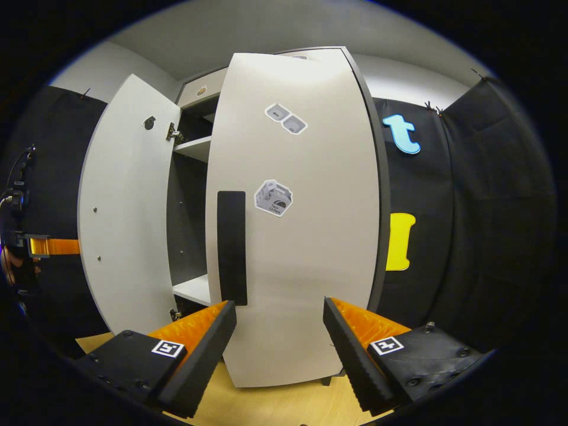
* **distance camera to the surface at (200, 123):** 54 cm
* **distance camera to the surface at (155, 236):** 39 cm
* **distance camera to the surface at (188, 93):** 44 cm
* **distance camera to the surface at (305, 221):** 25 cm
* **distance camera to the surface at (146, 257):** 35 cm
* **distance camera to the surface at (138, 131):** 31 cm
